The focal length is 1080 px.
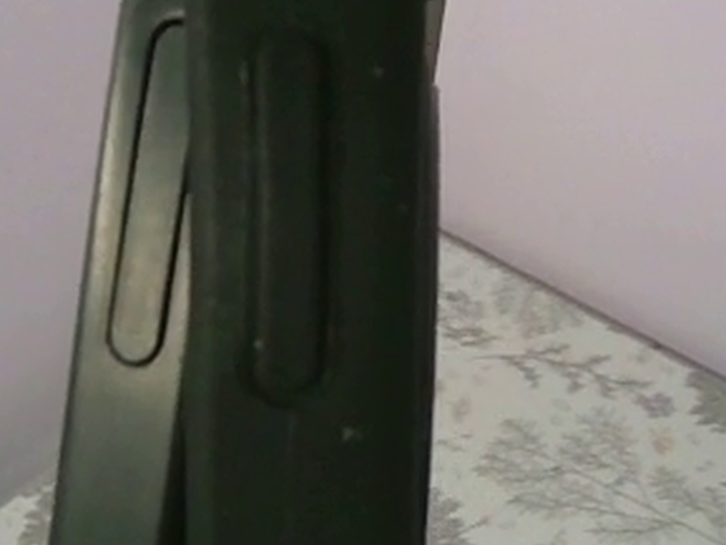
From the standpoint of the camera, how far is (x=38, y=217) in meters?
0.680

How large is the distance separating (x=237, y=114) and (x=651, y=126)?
50.6cm

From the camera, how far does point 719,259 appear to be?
55.1cm

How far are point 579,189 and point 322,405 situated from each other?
0.574 metres

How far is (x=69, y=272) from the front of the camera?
710mm

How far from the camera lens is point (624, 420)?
0.596 meters

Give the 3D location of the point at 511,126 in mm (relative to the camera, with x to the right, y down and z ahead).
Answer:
(86, -85, 627)

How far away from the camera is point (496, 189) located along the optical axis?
0.683 metres

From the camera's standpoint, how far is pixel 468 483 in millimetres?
594

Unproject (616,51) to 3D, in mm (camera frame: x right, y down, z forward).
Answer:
(122, -106, 516)

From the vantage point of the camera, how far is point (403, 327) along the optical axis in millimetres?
53

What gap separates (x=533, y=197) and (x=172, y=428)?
1.992 ft

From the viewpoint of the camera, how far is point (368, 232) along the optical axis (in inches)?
2.06

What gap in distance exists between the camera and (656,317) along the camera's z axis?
0.629 m

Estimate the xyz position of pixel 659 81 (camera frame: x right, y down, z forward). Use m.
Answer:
(0.139, -0.090, 0.506)

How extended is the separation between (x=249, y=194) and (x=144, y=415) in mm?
16
